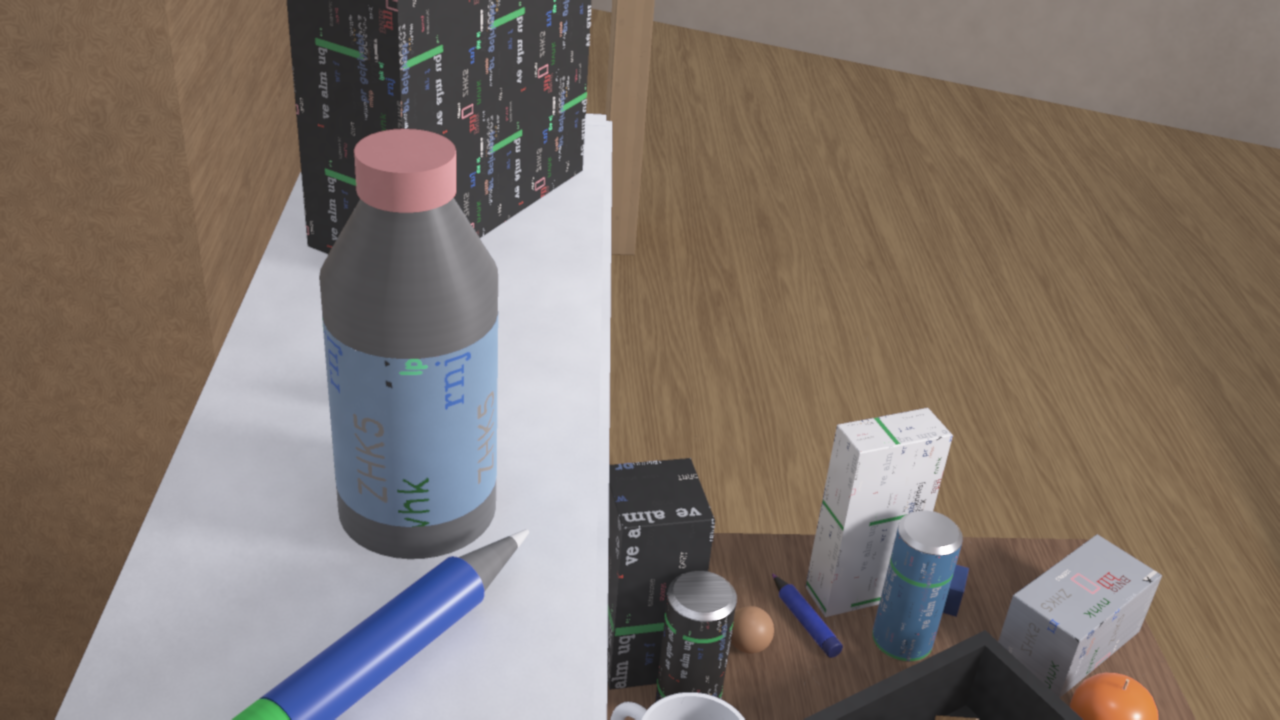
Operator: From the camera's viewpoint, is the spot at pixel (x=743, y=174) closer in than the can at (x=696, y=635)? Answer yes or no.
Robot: No
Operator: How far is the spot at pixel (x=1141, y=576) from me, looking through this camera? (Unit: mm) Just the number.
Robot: 1132
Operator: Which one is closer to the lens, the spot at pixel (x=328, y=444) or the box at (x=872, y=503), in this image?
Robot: spot at pixel (x=328, y=444)
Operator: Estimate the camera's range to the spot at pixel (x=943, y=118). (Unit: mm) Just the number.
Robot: 4021
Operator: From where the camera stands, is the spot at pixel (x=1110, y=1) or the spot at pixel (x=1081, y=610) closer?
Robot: spot at pixel (x=1081, y=610)
